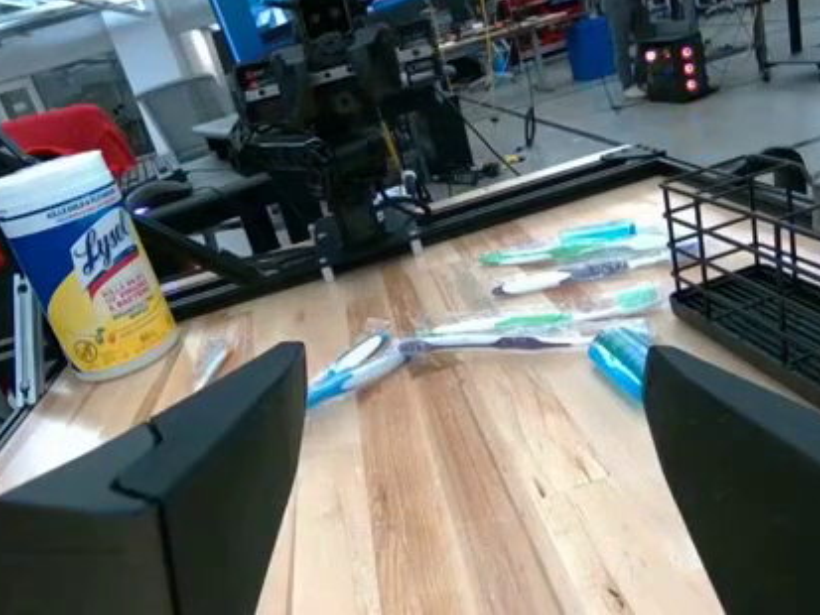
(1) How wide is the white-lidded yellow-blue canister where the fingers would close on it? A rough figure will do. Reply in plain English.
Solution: Edge to edge, the white-lidded yellow-blue canister spans 11 centimeters.
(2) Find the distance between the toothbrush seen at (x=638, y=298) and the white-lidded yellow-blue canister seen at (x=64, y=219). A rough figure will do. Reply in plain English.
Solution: A straight line from the toothbrush seen at (x=638, y=298) to the white-lidded yellow-blue canister seen at (x=64, y=219) would be 51 centimeters long.
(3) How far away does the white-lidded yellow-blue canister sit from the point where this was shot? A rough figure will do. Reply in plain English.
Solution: The camera sees the white-lidded yellow-blue canister at a depth of 59 centimeters.
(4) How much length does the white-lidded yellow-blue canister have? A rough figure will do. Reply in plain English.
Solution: Measured end to end, the white-lidded yellow-blue canister is approximately 21 centimeters.
